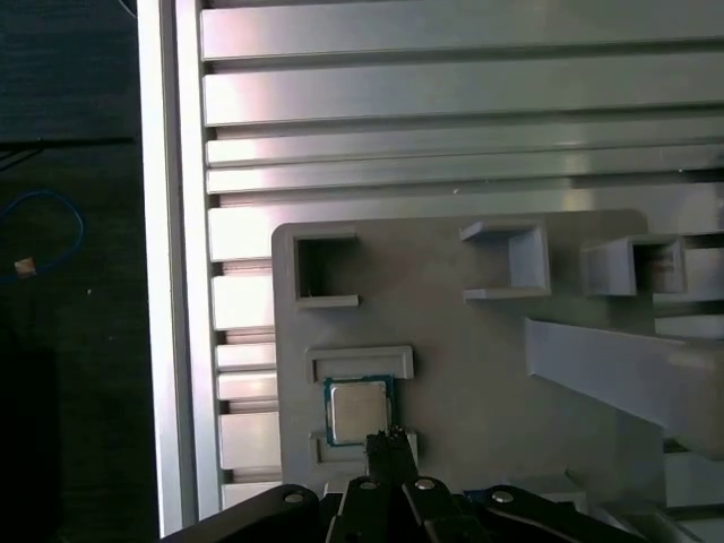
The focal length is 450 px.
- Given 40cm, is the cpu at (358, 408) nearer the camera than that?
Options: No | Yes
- Yes
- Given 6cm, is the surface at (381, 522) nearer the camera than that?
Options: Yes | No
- No
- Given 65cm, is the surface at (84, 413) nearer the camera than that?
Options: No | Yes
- No
